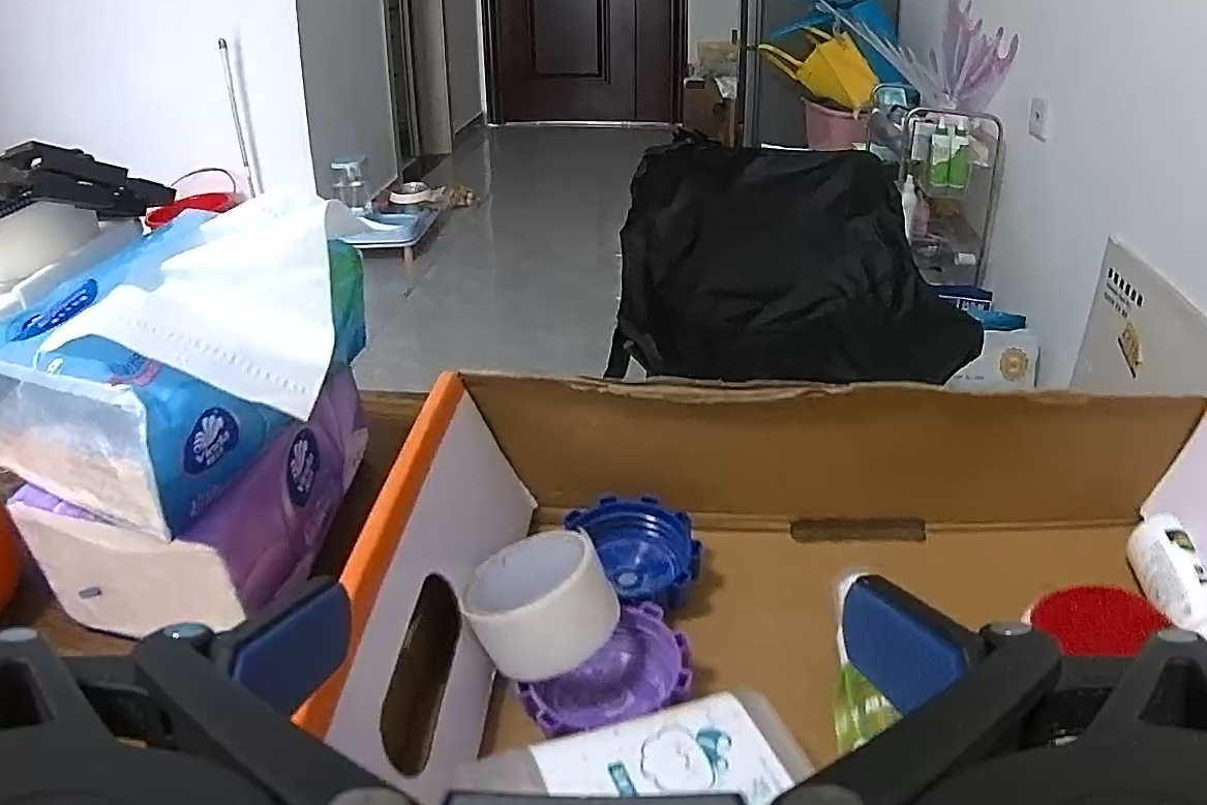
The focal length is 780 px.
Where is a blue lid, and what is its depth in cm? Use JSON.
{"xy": [633, 541], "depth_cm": 27.7}
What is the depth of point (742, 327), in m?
1.302
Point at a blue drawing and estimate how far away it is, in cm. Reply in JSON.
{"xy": [668, 749], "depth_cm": 17.6}
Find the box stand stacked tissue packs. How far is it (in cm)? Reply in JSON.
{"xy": [179, 408], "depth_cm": 20.3}
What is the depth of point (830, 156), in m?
1.288
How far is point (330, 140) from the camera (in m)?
2.557
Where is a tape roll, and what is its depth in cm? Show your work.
Pixel: (544, 601)
Edges: (475, 639), (607, 576)
Size in the image = √((607 − 475)² + (639 − 576)²) = 146 px
Actual size ≈ 4.4 cm
Distance from the camera = focal length × actual size ÷ size in the image = 780 × 4.4 ÷ 146 = 23.5 cm
